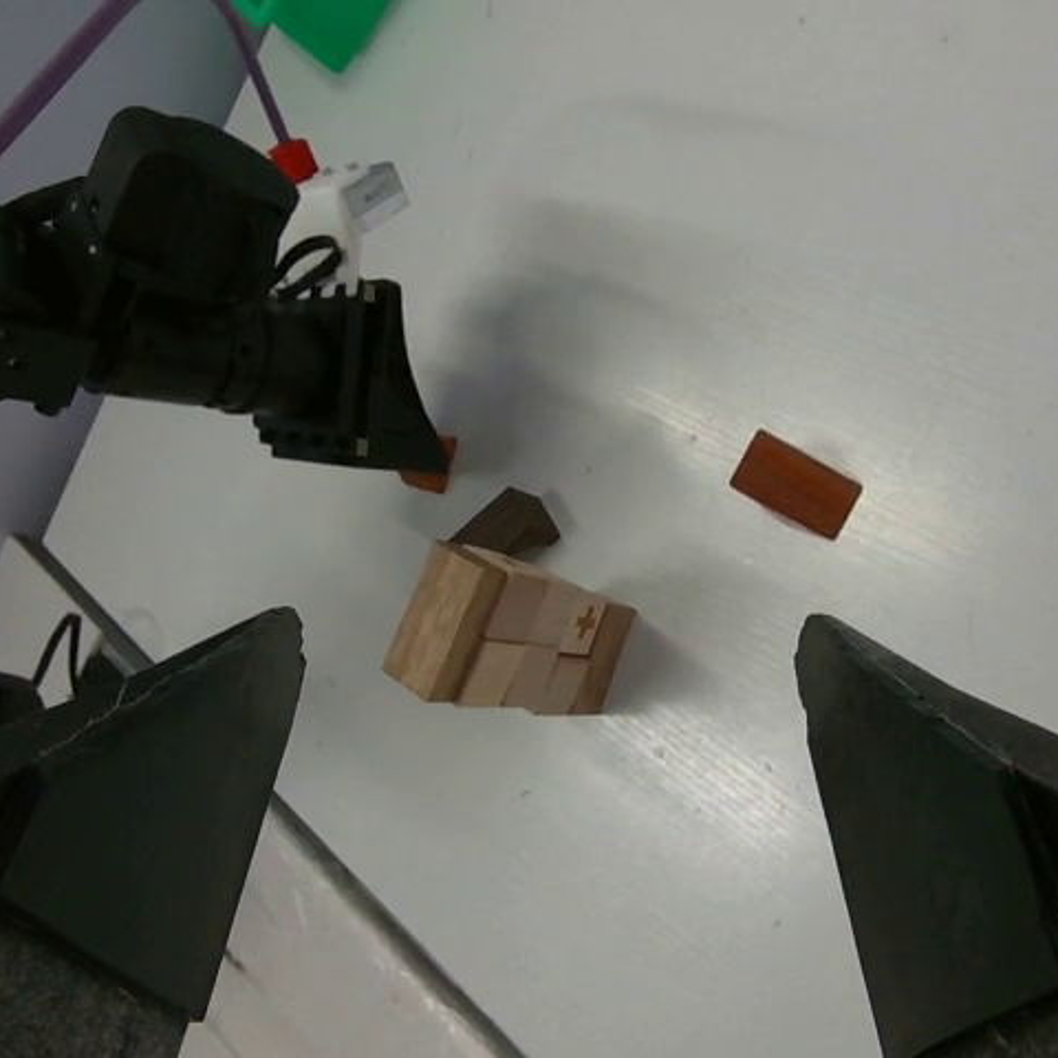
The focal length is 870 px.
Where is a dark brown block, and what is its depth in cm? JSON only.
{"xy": [776, 474], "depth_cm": 39.6}
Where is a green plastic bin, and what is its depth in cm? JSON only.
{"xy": [331, 31], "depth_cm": 63.8}
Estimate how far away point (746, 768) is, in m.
0.408
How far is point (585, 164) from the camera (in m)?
0.527
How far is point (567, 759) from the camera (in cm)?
45.7
